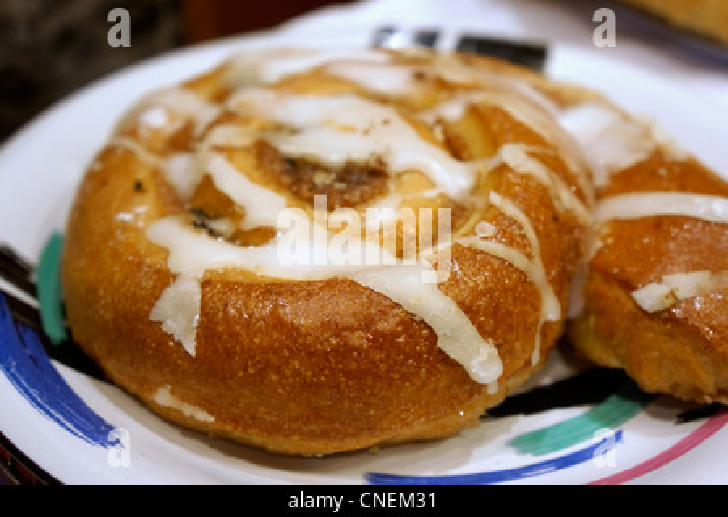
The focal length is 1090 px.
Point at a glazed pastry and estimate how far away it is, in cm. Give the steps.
Location: (329, 244)
Endpoints: (67, 288), (591, 205)
Span in pixels = √((591 − 67)² + (288 − 205)²) = 531 px
Actual span ≈ 10.5 cm
Distance from the camera = focal length × actual span / span in pixels = 1090 × 10.5 / 531 = 21.6 cm
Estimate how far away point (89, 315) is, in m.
0.220
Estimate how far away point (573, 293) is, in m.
0.224
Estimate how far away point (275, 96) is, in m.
0.250
